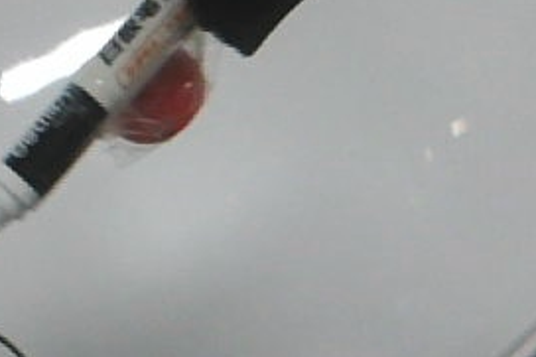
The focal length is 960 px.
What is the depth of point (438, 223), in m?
0.57
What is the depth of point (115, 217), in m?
0.46
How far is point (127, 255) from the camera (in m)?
0.46
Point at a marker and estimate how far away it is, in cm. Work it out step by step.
Position in the image: (158, 26)
Endpoints: (46, 109), (87, 146)
Size in the image = sqrt((87 - 46)**2 + (146 - 109)**2) = 55 px
Real size ~ 1.4 cm
Depth = focal length * real size / size in the image = 960 * 1.4 / 55 = 24.4 cm
